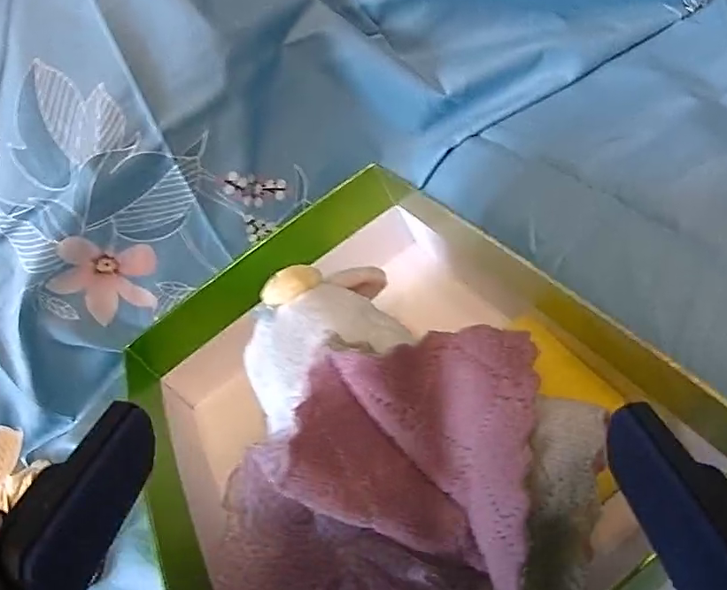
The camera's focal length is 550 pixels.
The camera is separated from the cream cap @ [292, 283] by 24.2 cm.
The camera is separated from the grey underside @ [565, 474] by 15.7 cm.
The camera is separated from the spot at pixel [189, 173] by 38.1 cm.
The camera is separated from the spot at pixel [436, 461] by 20.1 cm.
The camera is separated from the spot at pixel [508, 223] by 35.6 cm.
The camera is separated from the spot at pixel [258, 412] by 33.5 cm.
